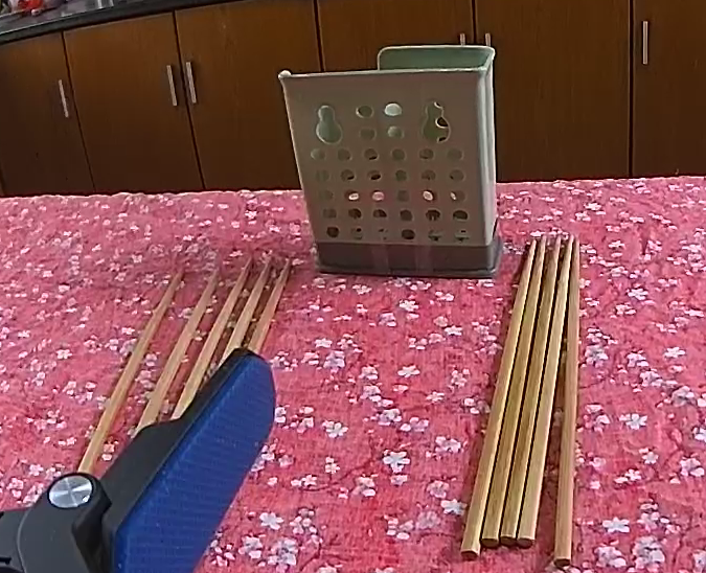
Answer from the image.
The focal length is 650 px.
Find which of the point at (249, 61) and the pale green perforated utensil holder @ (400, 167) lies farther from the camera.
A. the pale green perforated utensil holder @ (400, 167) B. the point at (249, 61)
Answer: B
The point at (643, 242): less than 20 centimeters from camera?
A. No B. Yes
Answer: A
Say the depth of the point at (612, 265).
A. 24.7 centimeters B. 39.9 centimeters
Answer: B
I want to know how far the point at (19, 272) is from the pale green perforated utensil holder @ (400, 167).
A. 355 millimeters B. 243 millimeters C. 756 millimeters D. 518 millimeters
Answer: A
